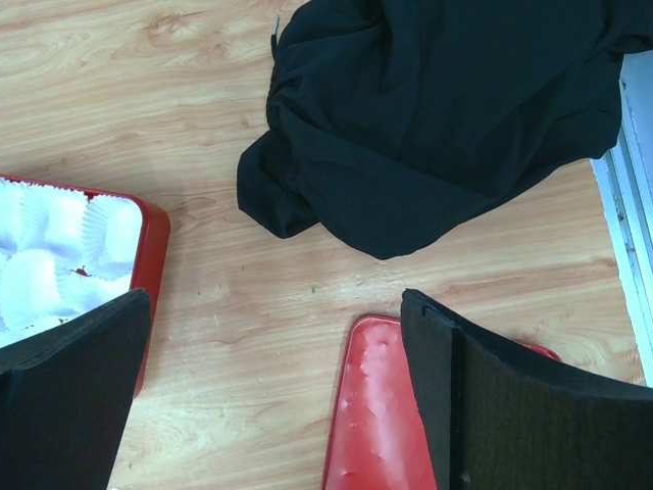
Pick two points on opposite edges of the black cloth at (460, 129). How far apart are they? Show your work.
Real span ≈ 30.8 cm
Edge pixels: (269, 129), (618, 129)
Span in the image = 618 - 269 = 349 px
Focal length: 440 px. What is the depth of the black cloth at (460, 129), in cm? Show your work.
Depth = focal length × real span / span in the image = 440 × 30.8 / 349 = 38.8 cm
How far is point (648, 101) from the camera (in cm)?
41.9
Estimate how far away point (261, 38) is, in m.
0.413
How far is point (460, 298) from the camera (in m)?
0.390
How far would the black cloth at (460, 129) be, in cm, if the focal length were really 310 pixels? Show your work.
Depth = focal length × real span / span in the image = 310 × 30.8 / 349 = 27.4 cm
